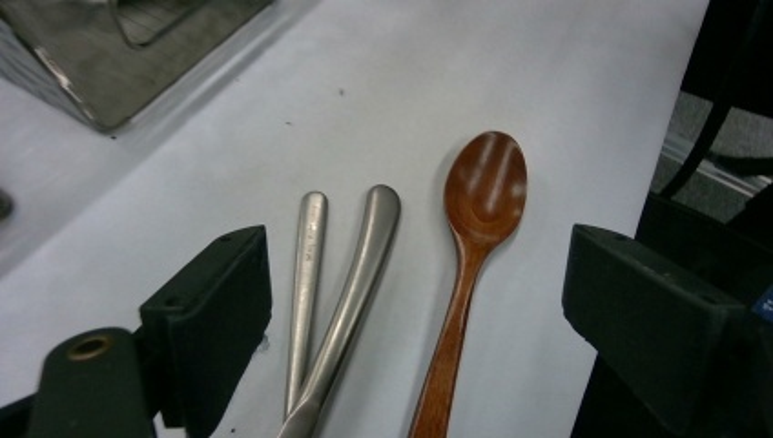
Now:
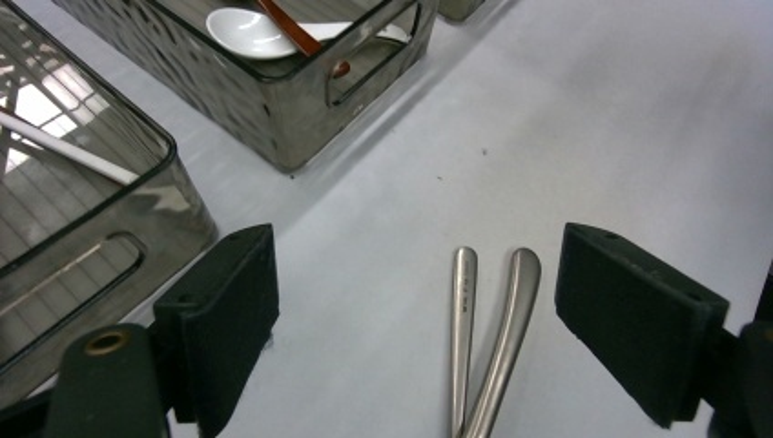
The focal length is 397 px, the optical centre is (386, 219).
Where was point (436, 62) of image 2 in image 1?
[291, 7]
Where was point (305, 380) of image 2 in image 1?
hidden
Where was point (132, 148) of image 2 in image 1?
out of view
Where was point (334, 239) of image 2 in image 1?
[161, 199]
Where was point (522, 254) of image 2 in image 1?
[379, 193]
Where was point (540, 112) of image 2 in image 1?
[406, 47]
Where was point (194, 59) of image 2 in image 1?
out of view
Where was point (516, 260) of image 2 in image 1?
[372, 199]
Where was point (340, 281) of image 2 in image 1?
[165, 244]
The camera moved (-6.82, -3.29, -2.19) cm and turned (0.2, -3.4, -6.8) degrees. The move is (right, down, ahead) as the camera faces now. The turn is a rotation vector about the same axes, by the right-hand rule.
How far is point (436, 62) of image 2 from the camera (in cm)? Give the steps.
In image 1: (291, 7)
Lens distortion: small
Without the rotation = (291, 7) rotated by (-0.2, 3.4, 6.8) degrees = (341, 3)
Shift in x = 341 − 436 = -95 px
Pixels from centre = 341 − 386 = -45 px
Depth = (focal length × move right − pixels from centre × move ahead) ÷ shift = (397 × (-6.82) − (-45) × (-2.19)) ÷ (-95) = (-2707.54 − 98.55) ÷ (-95) = -2806.09 ÷ (-95) = 29.5 cm
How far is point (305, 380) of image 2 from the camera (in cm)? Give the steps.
In image 1: hidden, so can't triangulate
Depth by eye ≈ 18.8 cm
